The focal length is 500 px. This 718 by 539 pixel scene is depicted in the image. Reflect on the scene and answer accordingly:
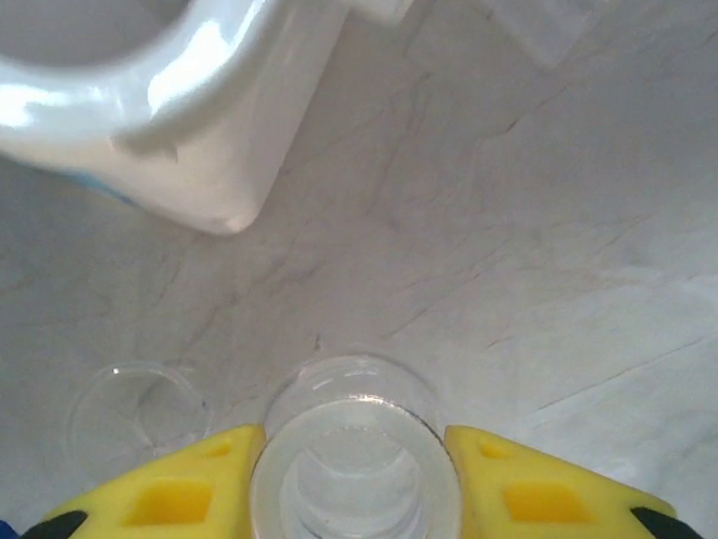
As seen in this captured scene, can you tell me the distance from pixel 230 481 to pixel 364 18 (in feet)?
0.886

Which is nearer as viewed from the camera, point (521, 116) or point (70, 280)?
point (70, 280)

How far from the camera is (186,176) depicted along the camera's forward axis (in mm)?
133

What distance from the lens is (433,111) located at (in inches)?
10.64

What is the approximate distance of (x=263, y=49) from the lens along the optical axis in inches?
3.57

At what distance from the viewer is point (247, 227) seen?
9.88 inches

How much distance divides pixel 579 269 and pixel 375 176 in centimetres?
11.8

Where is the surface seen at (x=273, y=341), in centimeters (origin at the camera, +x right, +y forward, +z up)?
(-4.2, 24.2, -3.5)

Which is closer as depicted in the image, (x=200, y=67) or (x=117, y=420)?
(x=200, y=67)

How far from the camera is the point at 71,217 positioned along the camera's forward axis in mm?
245

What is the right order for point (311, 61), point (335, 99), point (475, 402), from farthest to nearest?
point (335, 99) → point (475, 402) → point (311, 61)

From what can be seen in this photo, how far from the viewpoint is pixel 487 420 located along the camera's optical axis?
0.243 meters

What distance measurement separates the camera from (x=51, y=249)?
0.241 metres

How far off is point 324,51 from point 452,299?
14.2 cm

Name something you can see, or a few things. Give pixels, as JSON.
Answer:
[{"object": "clear glass flask", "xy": [352, 400]}, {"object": "tiny clear glass beaker", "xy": [133, 407]}]

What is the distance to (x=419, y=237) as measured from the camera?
25.7 cm

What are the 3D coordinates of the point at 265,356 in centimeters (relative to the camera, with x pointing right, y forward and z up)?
(-4.5, 24.0, -4.2)

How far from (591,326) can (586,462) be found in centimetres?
6.7
